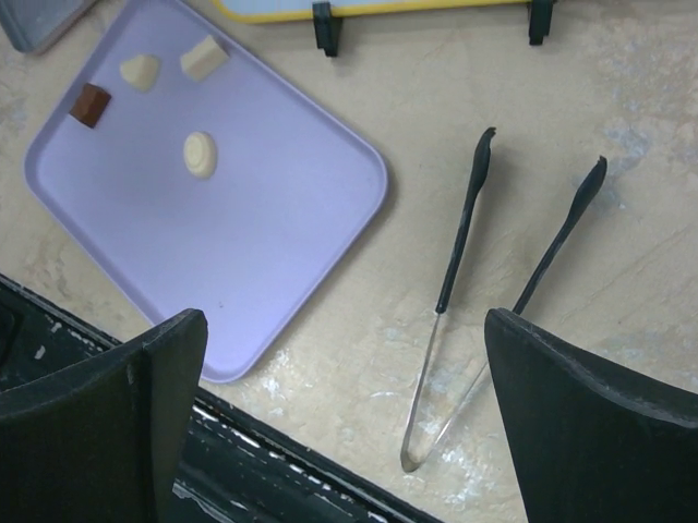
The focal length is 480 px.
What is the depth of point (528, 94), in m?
0.327
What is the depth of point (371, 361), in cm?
34.5
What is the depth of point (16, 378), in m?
0.432
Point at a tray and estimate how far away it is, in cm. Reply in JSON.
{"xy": [224, 245], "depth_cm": 38.3}
